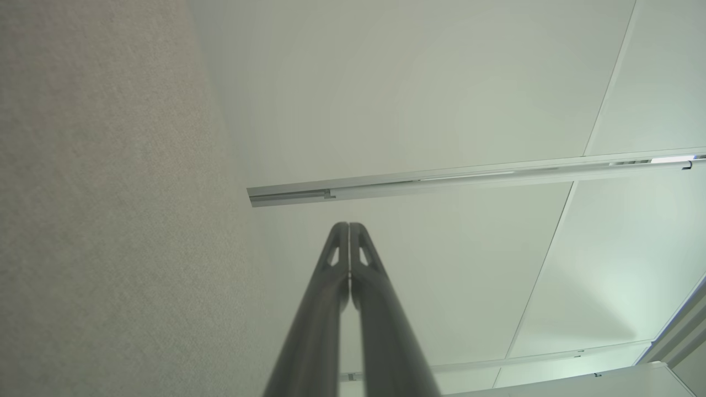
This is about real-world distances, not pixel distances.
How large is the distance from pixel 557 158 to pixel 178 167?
0.75 m

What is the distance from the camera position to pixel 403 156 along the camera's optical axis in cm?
62.1

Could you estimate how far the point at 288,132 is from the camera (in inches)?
22.77

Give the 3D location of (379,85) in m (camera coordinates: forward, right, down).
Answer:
(0.535, 0.052, -0.211)

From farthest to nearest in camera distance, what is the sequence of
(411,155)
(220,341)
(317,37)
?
(411,155) > (317,37) > (220,341)

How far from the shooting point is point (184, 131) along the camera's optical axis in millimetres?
272

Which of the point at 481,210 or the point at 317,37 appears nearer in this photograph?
the point at 317,37

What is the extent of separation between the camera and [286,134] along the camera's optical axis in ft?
1.91

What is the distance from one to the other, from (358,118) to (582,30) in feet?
1.50

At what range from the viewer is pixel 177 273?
235 mm

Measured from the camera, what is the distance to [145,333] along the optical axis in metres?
0.19

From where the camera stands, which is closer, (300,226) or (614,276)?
(300,226)

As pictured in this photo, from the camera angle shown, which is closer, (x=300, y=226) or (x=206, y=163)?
(x=206, y=163)

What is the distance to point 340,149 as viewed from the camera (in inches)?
23.78

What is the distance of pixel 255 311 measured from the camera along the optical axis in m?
0.40

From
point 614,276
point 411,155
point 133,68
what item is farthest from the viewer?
point 614,276

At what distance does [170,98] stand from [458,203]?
64.0 cm

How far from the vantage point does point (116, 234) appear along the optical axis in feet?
0.59

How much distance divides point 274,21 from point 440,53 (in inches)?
12.23

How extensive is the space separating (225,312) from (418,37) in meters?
0.54

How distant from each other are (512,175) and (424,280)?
0.40 metres

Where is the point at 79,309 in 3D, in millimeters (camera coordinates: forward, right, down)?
(149, -158, 68)

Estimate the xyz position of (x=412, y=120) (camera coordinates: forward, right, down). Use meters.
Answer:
(0.575, 0.127, -0.151)
